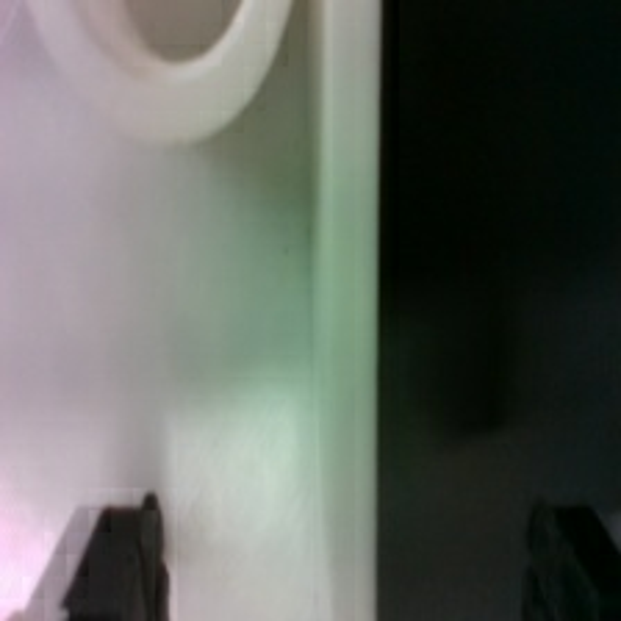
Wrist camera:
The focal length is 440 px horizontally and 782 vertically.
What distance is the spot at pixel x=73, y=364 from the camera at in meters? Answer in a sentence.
From the viewpoint of this photo, the spot at pixel x=73, y=364 is 0.084 meters away.
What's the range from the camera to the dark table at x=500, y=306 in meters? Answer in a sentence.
Seen from the camera, the dark table at x=500, y=306 lies at a depth of 0.095 meters.
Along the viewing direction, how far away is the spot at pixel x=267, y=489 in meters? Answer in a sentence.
The range from the camera to the spot at pixel x=267, y=489 is 0.093 meters.
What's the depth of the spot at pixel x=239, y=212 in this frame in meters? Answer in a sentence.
Relative to the camera, the spot at pixel x=239, y=212 sits at a depth of 0.083 meters.
